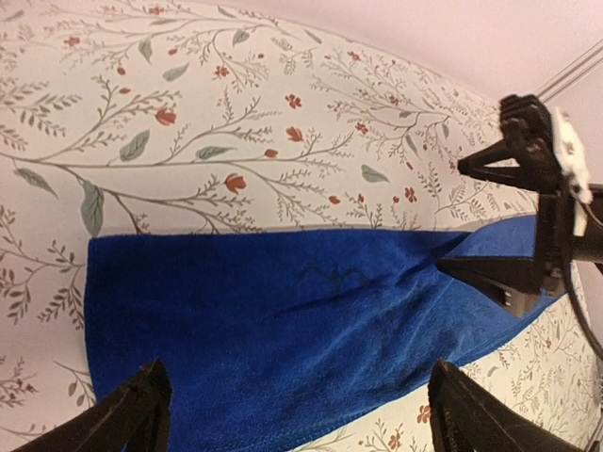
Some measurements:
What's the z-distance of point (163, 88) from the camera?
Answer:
22.4 centimetres
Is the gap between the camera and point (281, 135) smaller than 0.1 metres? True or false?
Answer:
false
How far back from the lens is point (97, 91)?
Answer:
19.8 centimetres
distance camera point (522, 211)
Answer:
41.8 centimetres
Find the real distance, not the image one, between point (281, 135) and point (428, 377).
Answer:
22.9 centimetres
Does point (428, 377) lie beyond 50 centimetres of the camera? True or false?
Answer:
false
